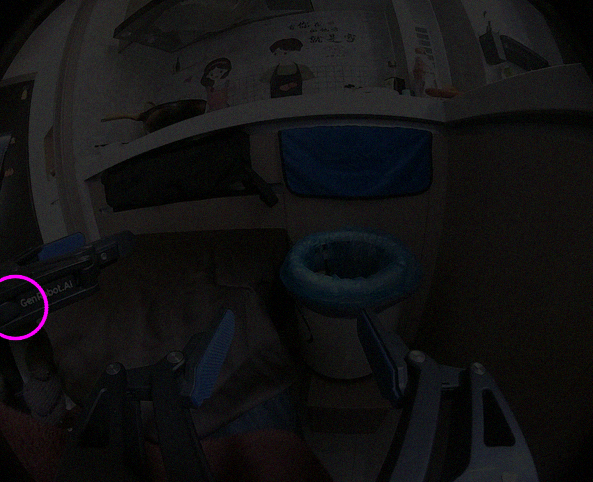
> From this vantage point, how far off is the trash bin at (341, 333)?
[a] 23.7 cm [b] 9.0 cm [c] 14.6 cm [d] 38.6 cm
[d]
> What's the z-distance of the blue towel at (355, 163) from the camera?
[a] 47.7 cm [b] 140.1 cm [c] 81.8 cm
[a]
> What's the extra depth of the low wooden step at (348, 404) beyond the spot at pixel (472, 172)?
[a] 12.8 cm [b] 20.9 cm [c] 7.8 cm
[c]
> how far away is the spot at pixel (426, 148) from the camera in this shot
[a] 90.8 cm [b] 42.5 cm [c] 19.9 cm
[b]
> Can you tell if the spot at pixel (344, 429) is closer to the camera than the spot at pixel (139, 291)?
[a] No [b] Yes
[a]
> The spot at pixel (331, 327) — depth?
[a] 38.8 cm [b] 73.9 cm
[a]
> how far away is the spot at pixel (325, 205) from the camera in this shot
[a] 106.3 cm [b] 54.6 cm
[b]
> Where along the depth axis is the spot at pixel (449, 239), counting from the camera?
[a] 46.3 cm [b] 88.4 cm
[a]
